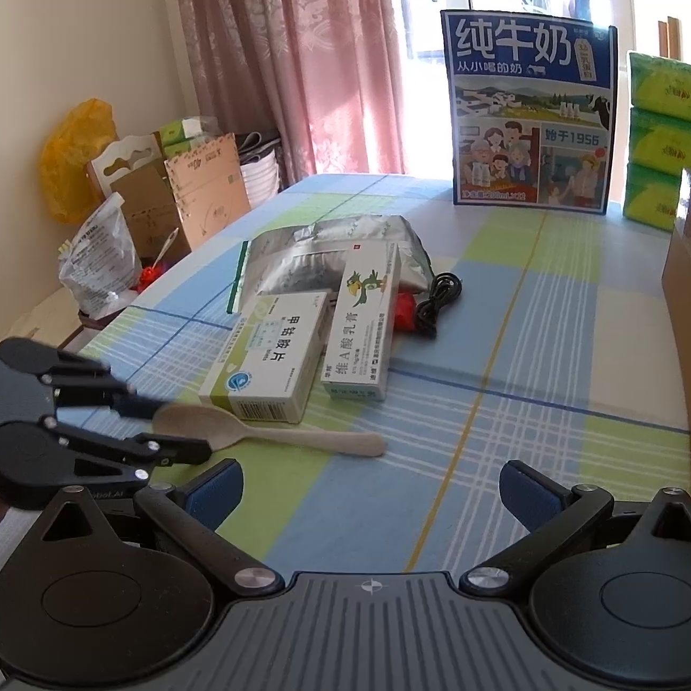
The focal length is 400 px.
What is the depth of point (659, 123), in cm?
33.9
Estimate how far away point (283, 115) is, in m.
1.358
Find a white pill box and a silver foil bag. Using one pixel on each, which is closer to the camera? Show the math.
White pill box: at (361, 329), depth ≈ 27.2 cm
Silver foil bag: at (296, 258), depth ≈ 34.2 cm
Compare the depths: 27.2 < 34.2
Closer: white pill box
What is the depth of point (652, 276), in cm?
34.3
